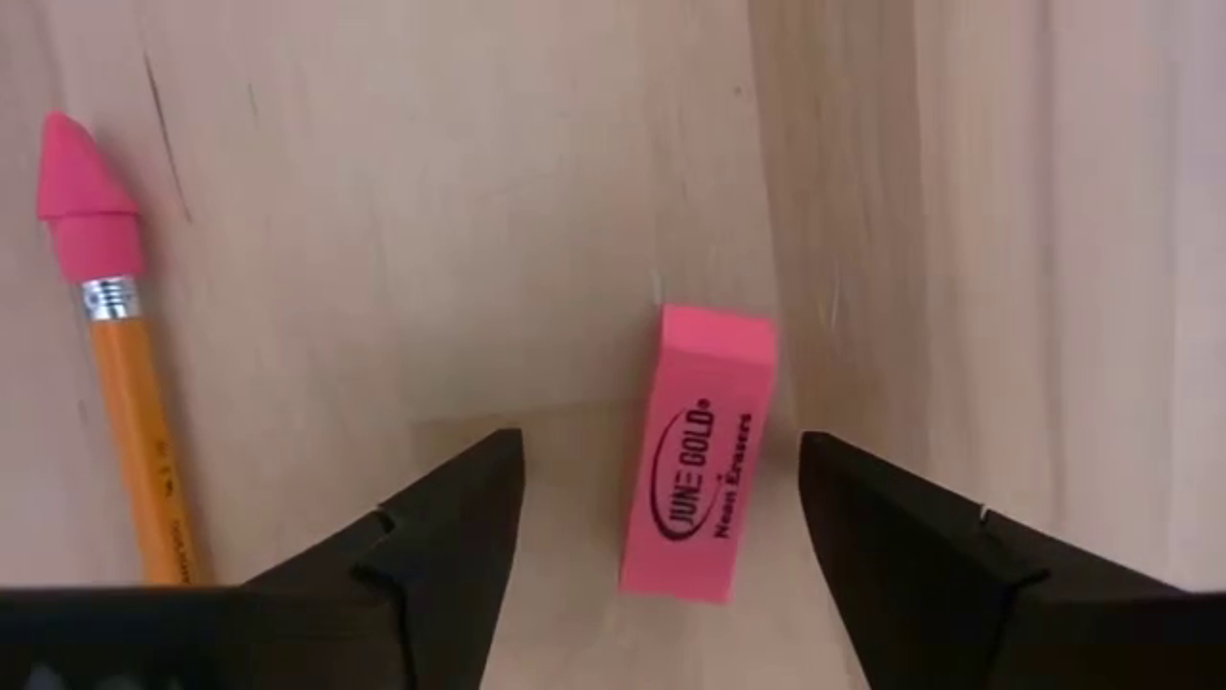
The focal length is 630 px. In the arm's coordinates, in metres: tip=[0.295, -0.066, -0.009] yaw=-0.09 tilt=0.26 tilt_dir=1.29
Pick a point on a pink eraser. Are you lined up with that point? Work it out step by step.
Pink eraser: pixel (700, 455)
Where the gripper would land: (668, 454)
Gap right in the picture: about 0.003 m
Gap up in the picture: about 0.002 m
Picture right, in the arm's axes = (cos(yaw), sin(yaw)) = (cos(-0.09), sin(-0.09)) = (0.996, -0.090)
Picture up, in the arm's axes = (-sin(yaw), cos(yaw)) = (0.090, 0.996)
Move = gap right * picture right + gap up * picture up = 0.003 * (0.996, -0.090) + 0.002 * (0.090, 0.996) = (0.003, 0.002) m
Target = tip + move = (0.295, -0.066) + (0.003, 0.002) = (0.298, -0.064) m
Length of the move = sqrt(0.003^2 + 0.002^2) = 0.004 m
Lined up (within 0.02 m)? 0.004 < 0.02, so yes
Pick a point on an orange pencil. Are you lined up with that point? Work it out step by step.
Orange pencil: pixel (121, 386)
Where the gripper would land: (668, 454)
Gap right in the picture: about -0.087 m
Gap up in the picture: about 0.013 m
Picture right, in the arm's axes = (cos(yaw), sin(yaw)) = (cos(-0.09), sin(-0.09)) = (0.996, -0.090)
Picture up, in the arm's axes = (-sin(yaw), cos(yaw)) = (0.090, 0.996)
Move = gap right * picture right + gap up * picture up = -0.087 * (0.996, -0.090) + 0.013 * (0.090, 0.996) = (-0.085, 0.021) m
Target = tip + move = (0.295, -0.066) + (-0.085, 0.021) = (0.210, -0.045) m
Length of the move = sqrt((-0.085)^2 + 0.021^2) = 0.088 m
Lined up (within 0.02 m)? 0.088 >= 0.02, so no
